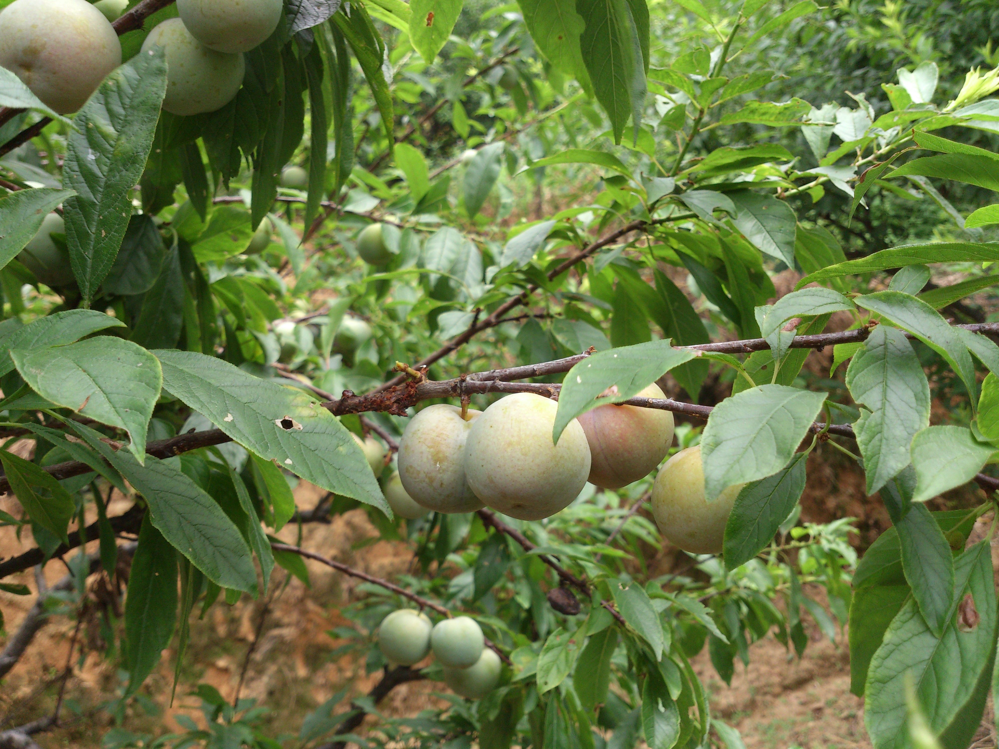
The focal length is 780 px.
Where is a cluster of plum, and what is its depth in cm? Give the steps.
Location: (553, 470)
Edge pixels: (400, 450), (738, 485)
Span in the image = √((738 − 400)² + (485 − 450)²) = 340 px
Real span ≈ 11.8 cm
Depth = focal length × real span ÷ span in the image = 780 × 11.8 ÷ 340 = 27.1 cm
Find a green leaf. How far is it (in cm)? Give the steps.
Location: (109, 164)
Edge pixels: (83, 304), (141, 54)
Span in the image = √((141 − 83)² + (304 − 54)²) = 257 px
Real span ≈ 8.1 cm
Depth = focal length × real span ÷ span in the image = 780 × 8.1 ÷ 257 = 24.6 cm
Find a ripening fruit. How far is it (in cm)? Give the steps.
Location: (526, 459)
Edge pixels: (483, 414), (570, 502)
Span in the image = √((570 − 483)² + (502 − 414)²) = 124 px
Real span ≈ 4.1 cm
Depth = focal length × real span ÷ span in the image = 780 × 4.1 ÷ 124 = 25.8 cm
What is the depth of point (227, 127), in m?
0.332
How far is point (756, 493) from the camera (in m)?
0.230
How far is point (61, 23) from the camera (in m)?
0.267
